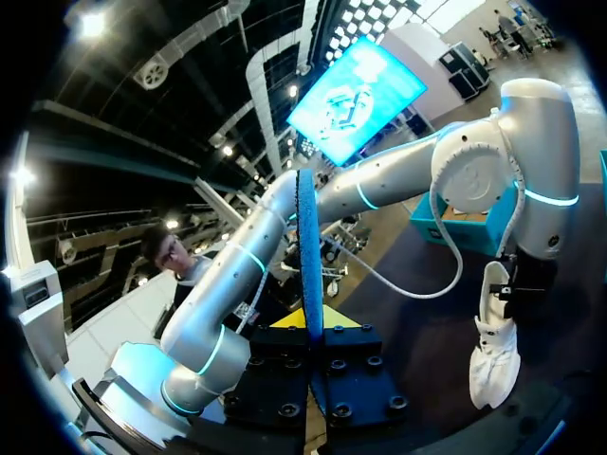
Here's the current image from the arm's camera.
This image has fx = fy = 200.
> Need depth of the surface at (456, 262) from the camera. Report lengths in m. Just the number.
0.553
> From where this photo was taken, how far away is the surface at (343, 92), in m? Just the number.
1.261
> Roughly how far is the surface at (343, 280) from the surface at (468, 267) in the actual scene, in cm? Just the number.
239.0
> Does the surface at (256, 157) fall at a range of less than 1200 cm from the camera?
Yes.
